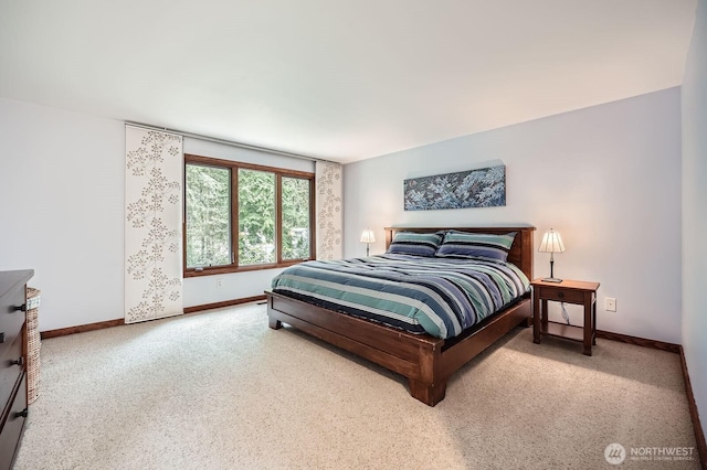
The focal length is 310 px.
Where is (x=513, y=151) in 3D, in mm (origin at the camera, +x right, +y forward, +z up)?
(1836, 3535, 959)

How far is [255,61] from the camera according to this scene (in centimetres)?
218

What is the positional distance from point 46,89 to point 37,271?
5.54 feet

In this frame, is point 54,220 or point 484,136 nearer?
point 54,220

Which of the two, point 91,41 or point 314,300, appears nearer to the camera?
point 91,41

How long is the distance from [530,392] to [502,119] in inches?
107

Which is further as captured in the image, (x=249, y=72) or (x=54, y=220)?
(x=54, y=220)

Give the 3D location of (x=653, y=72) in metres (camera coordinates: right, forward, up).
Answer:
(2.31, 2.37, 1.25)

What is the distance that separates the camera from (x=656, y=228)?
8.82 feet

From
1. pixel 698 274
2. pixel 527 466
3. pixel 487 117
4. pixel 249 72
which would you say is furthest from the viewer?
pixel 487 117

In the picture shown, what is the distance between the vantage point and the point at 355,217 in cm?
541

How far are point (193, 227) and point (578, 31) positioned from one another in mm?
4214

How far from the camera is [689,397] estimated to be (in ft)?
6.05

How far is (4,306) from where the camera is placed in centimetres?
124

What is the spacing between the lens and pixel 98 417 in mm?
1761

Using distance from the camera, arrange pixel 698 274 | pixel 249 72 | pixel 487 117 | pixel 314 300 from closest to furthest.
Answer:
pixel 698 274 < pixel 249 72 < pixel 314 300 < pixel 487 117

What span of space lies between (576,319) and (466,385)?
1.85 m

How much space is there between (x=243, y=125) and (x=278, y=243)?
1.92 m

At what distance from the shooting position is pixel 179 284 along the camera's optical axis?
149 inches

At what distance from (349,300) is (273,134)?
2.43m

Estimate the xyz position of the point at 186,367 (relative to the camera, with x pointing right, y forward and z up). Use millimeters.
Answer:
(-1291, 2371, -1027)

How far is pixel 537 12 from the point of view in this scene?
1700 mm

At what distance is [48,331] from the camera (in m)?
3.00
